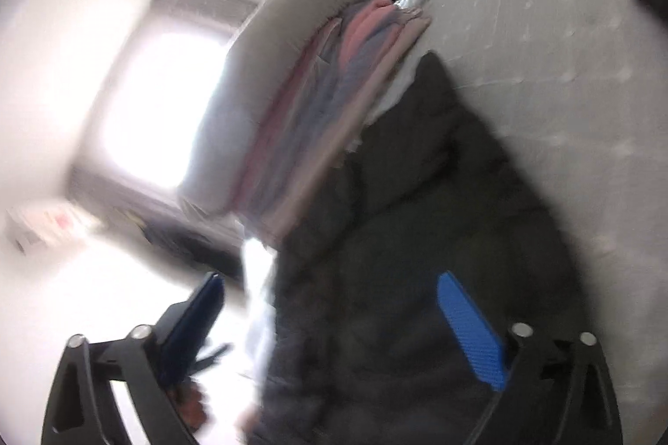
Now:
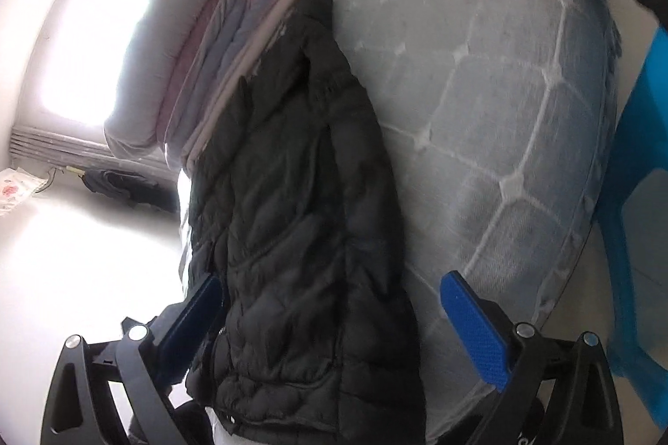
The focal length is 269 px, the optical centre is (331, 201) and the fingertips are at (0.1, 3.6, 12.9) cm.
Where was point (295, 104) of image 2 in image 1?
[440, 194]
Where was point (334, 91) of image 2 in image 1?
[503, 185]
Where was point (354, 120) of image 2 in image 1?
[534, 222]
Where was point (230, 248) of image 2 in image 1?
[351, 350]
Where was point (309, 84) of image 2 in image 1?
[460, 173]
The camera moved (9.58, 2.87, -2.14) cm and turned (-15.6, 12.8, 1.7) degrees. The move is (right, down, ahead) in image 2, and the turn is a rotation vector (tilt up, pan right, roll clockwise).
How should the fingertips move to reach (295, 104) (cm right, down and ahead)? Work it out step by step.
Match in image 1: (440, 194)
Lens distortion: too large to triangulate
Depth by eye ≈ 30.5 cm
Right of the camera ≈ -4.2 cm
Down from the camera ≈ -11.5 cm
From the fingertips = (right, down, depth) − fingertips = (-4.2, -11.5, 30.5) − (0.1, 3.6, 12.9) = (-4.3, -15.1, 17.6) cm
If I closed now, would that point be between the fingertips? no
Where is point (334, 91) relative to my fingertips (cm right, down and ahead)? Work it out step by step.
Match in image 1: (503, 185)
Lens distortion: too large to triangulate
Depth by eye ≈ 24.0 cm
Right of the camera ≈ 0.3 cm
Down from the camera ≈ -10.4 cm
From the fingertips = (right, down, depth) − fingertips = (0.3, -10.4, 24.0) − (0.1, 3.6, 12.9) = (0.2, -14.0, 11.1) cm
If I closed now, would that point be between the fingertips? no
